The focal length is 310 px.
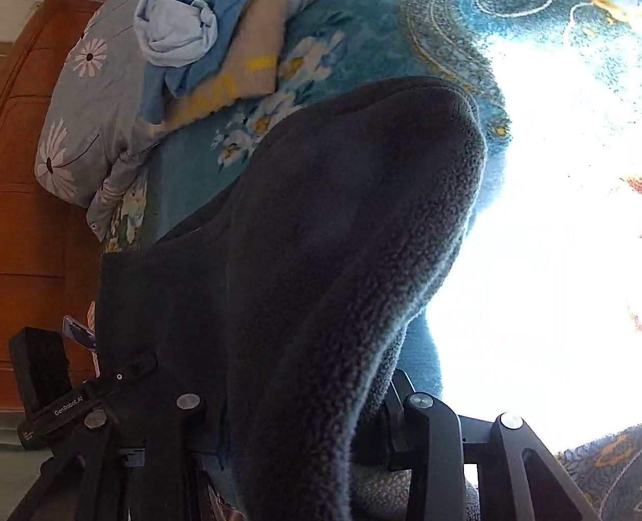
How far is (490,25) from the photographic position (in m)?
0.15

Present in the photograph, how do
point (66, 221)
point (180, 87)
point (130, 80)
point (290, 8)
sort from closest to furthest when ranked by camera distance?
point (290, 8), point (180, 87), point (130, 80), point (66, 221)

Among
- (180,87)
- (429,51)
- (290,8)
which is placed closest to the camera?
(429,51)

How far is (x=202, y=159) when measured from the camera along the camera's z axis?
411 millimetres

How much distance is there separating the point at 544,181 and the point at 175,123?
45.4 cm

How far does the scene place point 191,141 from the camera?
44.5 cm

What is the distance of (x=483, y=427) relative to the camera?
7.0 centimetres

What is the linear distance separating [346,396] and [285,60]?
34.3 centimetres

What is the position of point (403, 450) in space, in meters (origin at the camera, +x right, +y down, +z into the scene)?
(0.021, 0.046, 0.064)

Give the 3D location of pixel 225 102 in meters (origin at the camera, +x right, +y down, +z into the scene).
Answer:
(-0.110, -0.188, 0.326)

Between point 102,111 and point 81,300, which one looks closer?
point 102,111

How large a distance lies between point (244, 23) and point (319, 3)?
8.6 centimetres

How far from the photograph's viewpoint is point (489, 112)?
0.16 meters

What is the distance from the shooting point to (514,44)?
14.0 centimetres

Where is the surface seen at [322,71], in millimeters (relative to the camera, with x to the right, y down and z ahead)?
(4, -178, 258)

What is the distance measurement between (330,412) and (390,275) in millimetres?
36

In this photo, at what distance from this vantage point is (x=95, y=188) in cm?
66.0

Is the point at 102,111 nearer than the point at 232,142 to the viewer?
No

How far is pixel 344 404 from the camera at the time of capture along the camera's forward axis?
6.7cm

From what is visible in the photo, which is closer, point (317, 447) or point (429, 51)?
point (317, 447)

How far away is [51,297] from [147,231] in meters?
0.53

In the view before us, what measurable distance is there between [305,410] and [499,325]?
13.2cm

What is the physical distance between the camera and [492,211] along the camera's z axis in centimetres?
15.8
